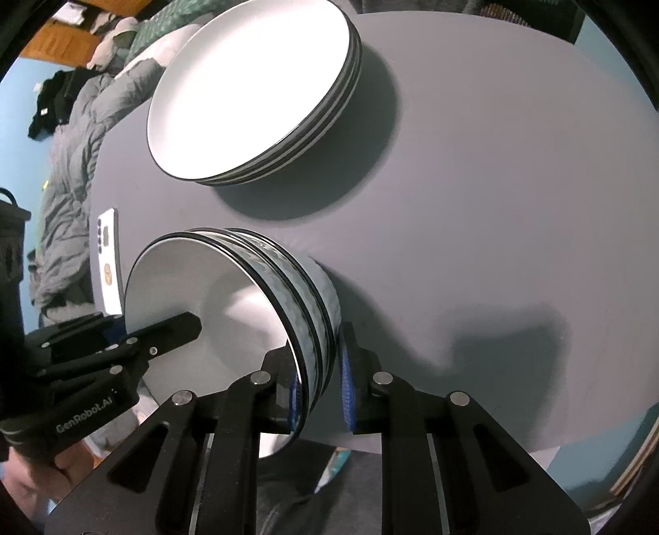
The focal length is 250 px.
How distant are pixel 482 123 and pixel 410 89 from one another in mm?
52

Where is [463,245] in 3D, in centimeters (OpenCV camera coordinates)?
(8.3, -1.3, 13.1)

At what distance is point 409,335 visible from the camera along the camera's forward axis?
0.479 feet

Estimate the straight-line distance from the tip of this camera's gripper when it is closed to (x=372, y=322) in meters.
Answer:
0.040

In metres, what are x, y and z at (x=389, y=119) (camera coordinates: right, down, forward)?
(0.044, -0.093, 0.138)

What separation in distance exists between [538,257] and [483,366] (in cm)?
7.7

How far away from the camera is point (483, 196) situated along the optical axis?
12.3 centimetres

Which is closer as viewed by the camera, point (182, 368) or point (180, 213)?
point (182, 368)

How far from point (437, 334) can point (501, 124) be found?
142 mm

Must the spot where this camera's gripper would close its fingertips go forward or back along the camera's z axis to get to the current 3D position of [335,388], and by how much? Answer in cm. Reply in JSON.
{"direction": "forward", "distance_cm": 3.6}

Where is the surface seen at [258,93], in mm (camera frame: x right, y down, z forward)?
(-47, -136, 161)

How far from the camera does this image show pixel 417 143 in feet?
0.438

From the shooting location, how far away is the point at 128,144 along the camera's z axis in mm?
236

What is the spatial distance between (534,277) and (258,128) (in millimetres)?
212

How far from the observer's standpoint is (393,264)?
146 mm

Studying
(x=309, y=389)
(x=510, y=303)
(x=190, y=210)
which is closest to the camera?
(x=309, y=389)

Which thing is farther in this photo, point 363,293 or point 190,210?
point 190,210

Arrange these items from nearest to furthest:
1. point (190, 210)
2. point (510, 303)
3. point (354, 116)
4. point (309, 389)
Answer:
1. point (309, 389)
2. point (510, 303)
3. point (354, 116)
4. point (190, 210)

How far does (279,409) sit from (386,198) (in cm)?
12.4

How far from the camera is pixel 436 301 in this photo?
0.139 m

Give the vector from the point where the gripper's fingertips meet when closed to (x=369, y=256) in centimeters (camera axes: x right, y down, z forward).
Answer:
(2.9, -4.3, 2.1)

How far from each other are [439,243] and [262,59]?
199 mm

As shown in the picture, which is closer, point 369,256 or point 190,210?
point 369,256

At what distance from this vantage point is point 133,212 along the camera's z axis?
0.232 meters

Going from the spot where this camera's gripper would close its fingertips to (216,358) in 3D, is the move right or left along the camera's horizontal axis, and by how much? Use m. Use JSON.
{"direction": "left", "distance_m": 0.067}

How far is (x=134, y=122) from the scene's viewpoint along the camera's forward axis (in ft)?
0.764

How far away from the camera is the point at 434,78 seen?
0.402ft
